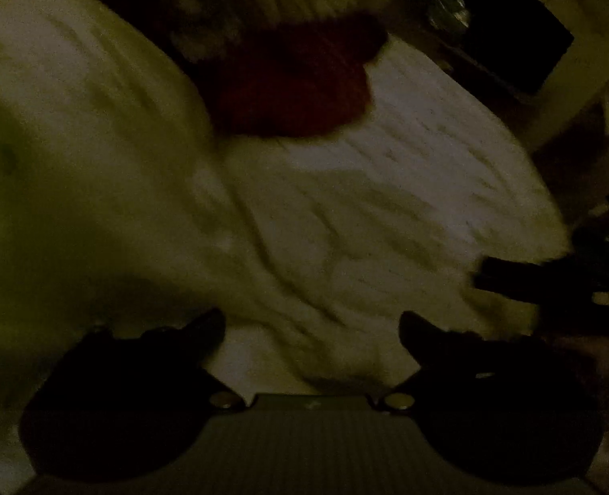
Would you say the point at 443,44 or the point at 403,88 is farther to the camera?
the point at 443,44

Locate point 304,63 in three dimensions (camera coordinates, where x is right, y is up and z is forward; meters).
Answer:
(-0.002, 0.219, 0.311)

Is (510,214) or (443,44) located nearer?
(510,214)

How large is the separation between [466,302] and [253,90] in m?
0.33

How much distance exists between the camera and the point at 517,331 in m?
0.29

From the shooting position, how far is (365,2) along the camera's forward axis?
325 millimetres

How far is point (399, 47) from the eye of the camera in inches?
25.94

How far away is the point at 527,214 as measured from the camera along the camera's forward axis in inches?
16.99

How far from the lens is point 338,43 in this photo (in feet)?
1.07

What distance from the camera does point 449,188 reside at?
37.3 cm

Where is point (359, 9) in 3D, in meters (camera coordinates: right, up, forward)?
(0.076, 0.343, 0.327)

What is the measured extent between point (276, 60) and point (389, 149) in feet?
0.62

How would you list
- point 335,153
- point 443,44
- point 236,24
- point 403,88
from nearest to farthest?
point 236,24 < point 335,153 < point 403,88 < point 443,44

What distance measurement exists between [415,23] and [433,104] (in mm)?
1400

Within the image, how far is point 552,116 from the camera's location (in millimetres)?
1528

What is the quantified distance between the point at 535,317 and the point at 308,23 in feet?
1.56

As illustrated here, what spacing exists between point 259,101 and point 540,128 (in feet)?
7.88

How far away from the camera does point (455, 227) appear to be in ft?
1.06

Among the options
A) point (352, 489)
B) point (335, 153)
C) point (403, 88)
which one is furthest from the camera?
point (403, 88)

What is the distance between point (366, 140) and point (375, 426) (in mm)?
380

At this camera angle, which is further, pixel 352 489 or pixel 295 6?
pixel 295 6

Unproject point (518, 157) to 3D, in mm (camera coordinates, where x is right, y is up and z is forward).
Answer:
(527, 223, 580)

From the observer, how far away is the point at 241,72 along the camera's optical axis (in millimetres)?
290
